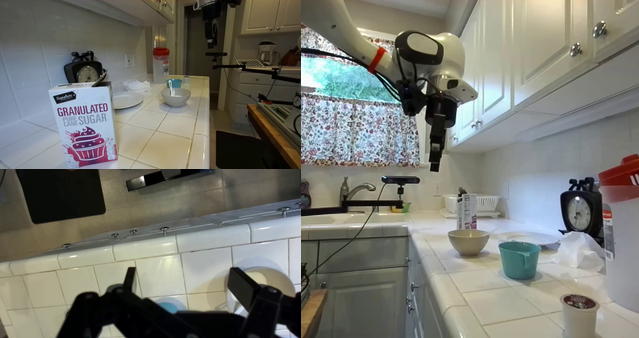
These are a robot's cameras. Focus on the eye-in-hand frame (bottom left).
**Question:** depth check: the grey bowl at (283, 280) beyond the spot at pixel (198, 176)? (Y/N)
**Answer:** N.

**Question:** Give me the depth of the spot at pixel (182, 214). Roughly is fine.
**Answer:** ~1.3 m.

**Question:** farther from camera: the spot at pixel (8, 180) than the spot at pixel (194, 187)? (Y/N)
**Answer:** Y.

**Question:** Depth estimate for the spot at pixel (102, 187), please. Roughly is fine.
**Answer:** ~1.3 m.

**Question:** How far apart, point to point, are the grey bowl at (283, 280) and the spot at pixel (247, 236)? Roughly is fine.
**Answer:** ~0.1 m.

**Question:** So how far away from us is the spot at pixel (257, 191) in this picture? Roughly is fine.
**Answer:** ~1.2 m.

